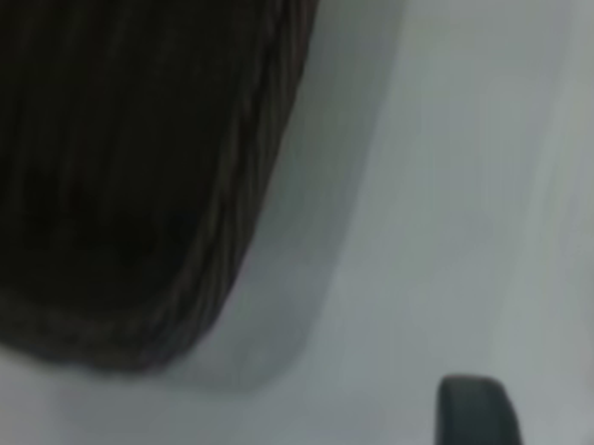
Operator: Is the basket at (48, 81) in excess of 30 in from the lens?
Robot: no
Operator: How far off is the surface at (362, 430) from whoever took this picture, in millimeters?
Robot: 376
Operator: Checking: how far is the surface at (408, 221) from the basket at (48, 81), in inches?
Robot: 6.5
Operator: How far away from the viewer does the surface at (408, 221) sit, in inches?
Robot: 15.4
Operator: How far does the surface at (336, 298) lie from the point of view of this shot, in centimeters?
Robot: 39.1
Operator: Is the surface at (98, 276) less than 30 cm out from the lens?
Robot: no
